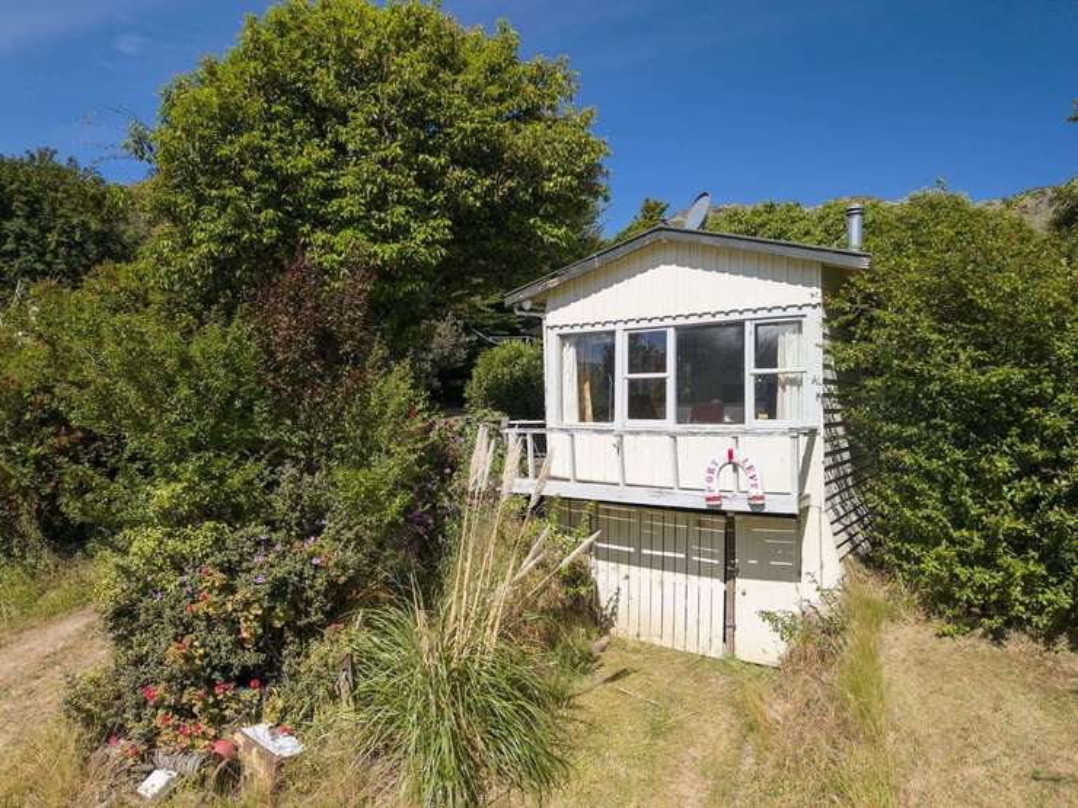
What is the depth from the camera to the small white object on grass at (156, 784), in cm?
450.0
